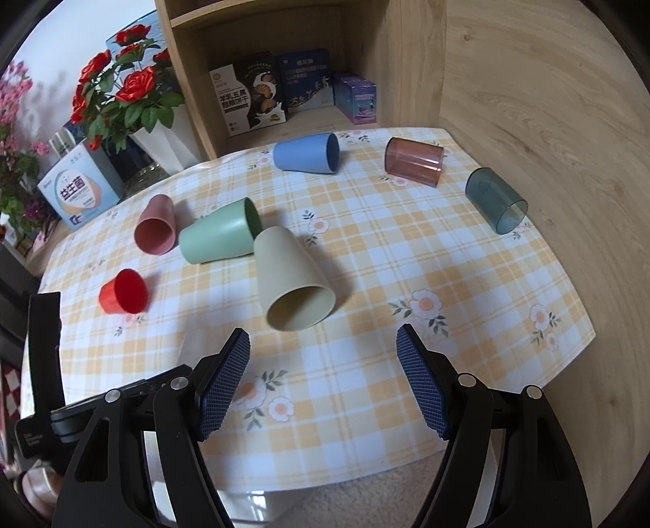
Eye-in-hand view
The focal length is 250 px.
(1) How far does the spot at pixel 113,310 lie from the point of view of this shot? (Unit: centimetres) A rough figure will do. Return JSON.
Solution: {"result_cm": 27}
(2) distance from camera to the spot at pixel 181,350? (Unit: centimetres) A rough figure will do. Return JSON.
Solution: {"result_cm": 26}
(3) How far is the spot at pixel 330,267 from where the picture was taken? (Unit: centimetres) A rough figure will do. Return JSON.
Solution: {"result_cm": 31}
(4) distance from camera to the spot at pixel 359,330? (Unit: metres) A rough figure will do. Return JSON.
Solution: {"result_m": 0.26}
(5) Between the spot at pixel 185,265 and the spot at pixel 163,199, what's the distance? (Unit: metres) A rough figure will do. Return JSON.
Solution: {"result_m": 0.14}
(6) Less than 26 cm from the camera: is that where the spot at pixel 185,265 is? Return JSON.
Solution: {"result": false}
